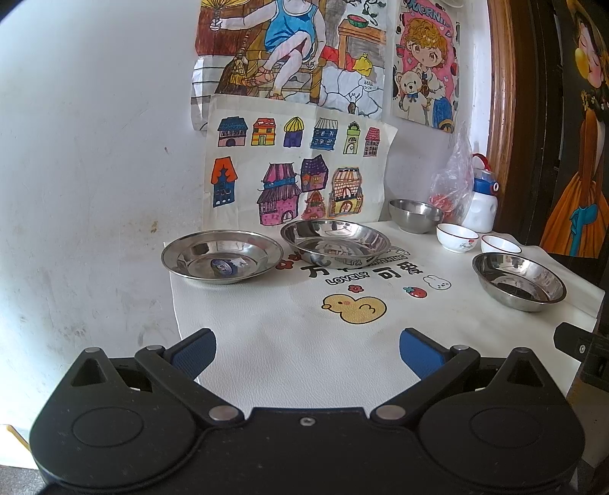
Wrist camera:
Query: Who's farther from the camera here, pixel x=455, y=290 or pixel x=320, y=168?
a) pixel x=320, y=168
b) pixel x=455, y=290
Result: a) pixel x=320, y=168
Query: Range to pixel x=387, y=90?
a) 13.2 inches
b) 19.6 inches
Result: b) 19.6 inches
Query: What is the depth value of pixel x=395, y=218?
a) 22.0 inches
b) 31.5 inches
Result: a) 22.0 inches
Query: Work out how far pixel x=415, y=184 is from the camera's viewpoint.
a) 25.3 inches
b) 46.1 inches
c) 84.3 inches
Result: a) 25.3 inches
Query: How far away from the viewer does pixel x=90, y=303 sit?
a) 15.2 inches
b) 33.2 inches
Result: a) 15.2 inches
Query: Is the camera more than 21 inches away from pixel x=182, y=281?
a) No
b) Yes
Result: a) No
